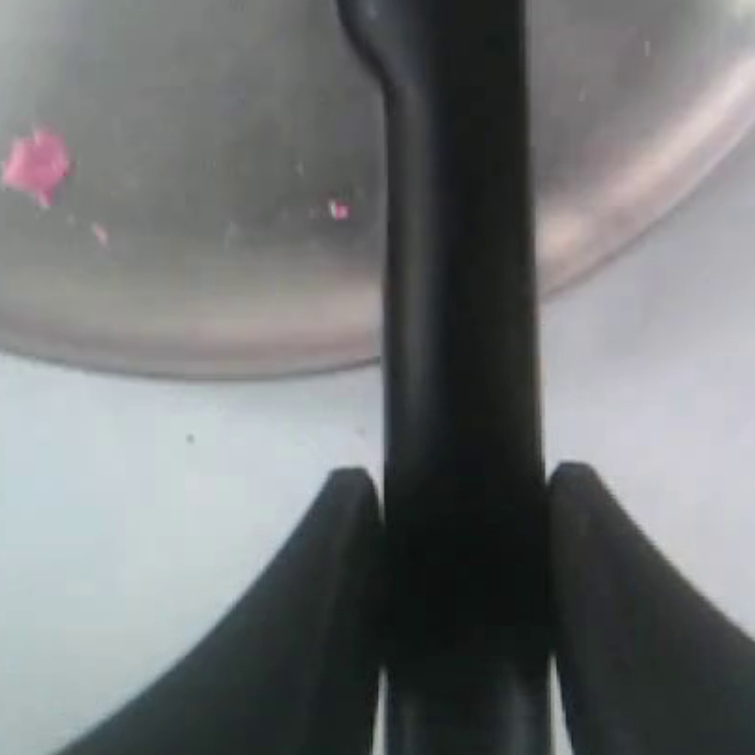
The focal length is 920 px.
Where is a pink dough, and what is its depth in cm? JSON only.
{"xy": [36, 165], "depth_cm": 18.5}
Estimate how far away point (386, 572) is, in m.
0.099
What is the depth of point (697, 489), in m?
0.225
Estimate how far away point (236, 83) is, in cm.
18.4
